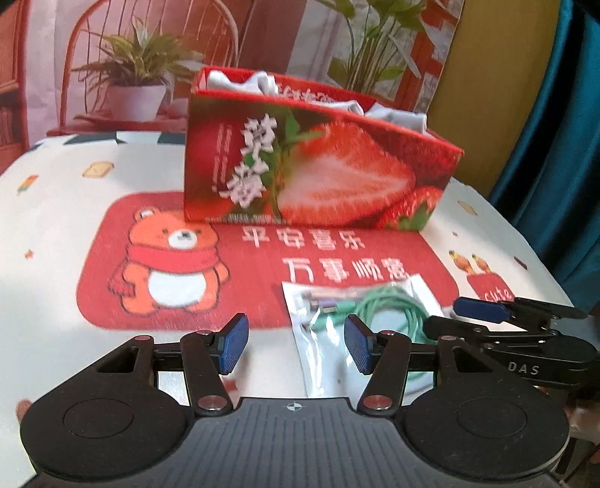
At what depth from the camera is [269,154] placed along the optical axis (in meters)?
0.23

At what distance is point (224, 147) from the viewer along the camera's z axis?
21.9cm

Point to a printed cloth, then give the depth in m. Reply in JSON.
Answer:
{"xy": [56, 210], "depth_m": 0.224}

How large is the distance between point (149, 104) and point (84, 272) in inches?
18.89

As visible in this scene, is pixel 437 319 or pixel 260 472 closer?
pixel 260 472

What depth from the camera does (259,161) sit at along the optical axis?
0.24 m

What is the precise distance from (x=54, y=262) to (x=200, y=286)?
0.14 meters

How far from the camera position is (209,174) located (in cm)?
23.2

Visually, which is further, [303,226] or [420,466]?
[303,226]

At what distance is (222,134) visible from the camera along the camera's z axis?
21.1 centimetres

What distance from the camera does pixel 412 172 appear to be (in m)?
0.28

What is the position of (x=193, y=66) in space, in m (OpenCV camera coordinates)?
(-0.212, -0.394, 0.462)

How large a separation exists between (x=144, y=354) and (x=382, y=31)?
2.360ft

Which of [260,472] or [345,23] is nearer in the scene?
[260,472]

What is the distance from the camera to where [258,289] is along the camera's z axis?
224 millimetres

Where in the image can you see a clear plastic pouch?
[319,349]

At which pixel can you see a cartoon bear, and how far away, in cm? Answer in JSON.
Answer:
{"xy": [169, 267], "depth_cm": 21.7}

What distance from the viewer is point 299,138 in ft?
0.75

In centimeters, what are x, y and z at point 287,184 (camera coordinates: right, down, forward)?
(-0.6, -6.6, 26.1)

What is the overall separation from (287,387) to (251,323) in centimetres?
5.4
